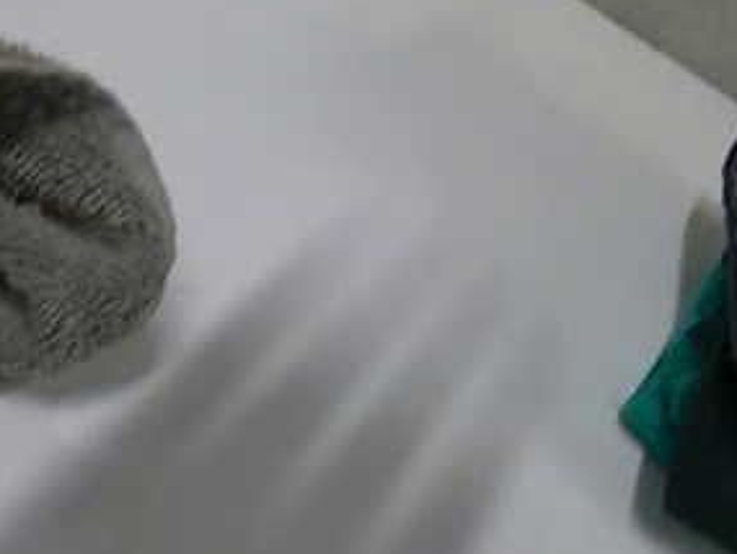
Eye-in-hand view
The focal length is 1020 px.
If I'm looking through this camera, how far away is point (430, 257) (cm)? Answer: 36.6 centimeters
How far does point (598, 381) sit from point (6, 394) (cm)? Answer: 20.4 centimeters
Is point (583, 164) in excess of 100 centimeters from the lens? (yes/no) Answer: No
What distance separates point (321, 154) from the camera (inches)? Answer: 15.1 inches
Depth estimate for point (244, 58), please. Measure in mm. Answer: 409 millimeters
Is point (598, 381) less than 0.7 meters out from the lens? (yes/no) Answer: Yes
